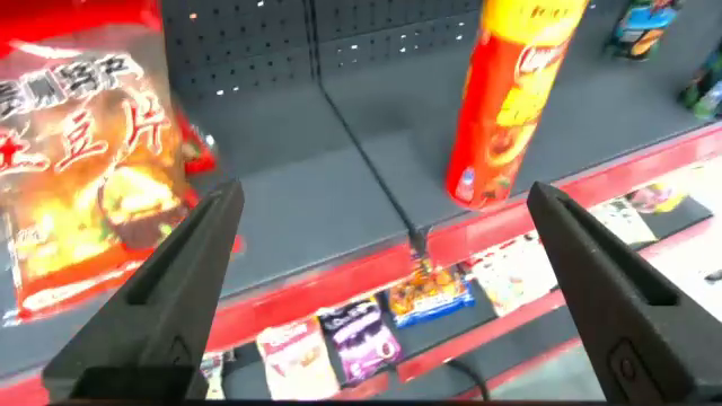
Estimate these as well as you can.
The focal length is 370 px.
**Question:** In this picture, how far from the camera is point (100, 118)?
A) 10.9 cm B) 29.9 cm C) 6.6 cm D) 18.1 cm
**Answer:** B

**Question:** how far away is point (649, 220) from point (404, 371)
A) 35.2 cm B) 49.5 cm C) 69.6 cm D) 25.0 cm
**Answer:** C

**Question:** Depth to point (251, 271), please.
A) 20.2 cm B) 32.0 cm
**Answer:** B

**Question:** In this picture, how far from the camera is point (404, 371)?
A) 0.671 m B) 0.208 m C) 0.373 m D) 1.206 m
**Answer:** A

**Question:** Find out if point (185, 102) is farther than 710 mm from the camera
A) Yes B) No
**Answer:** B

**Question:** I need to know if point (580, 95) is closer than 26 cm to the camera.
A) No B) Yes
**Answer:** A

